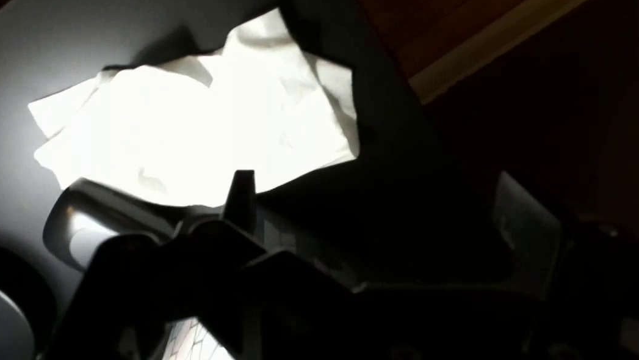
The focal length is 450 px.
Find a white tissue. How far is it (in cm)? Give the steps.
Position in the image: (154, 129)
Edges: (56, 177), (349, 71)
Size in pixels = √((349 − 56)² + (177 − 71)²) = 312 px
True size ≈ 20.8 cm
Depth = focal length × true size ÷ size in pixels = 450 × 20.8 ÷ 312 = 30.0 cm
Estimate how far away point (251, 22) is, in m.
0.259
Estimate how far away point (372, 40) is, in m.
0.277
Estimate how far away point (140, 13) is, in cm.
26.6
